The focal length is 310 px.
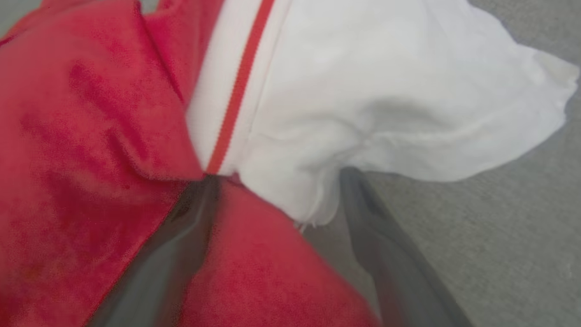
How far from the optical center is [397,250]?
72 millimetres

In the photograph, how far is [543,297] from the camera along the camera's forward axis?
11.7 centimetres

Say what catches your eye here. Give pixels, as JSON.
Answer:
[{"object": "garment", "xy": [45, 159]}, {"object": "white short sleeve", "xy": [394, 75]}]

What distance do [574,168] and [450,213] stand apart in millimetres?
59

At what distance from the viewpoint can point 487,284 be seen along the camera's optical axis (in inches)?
4.73

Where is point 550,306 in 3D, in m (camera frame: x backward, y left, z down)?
(-0.117, -0.100, 0.055)

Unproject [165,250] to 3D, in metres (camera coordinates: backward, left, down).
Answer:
(-0.072, 0.029, 0.020)

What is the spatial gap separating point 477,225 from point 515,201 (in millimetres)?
19

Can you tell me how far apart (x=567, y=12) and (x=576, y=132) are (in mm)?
65

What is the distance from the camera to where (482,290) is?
0.120m

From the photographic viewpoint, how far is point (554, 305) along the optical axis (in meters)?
0.117

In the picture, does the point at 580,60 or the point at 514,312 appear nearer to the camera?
the point at 514,312

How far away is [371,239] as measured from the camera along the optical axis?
78mm

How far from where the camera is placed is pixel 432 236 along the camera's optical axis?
125mm

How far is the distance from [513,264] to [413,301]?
0.286 feet

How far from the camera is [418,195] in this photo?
0.130 meters
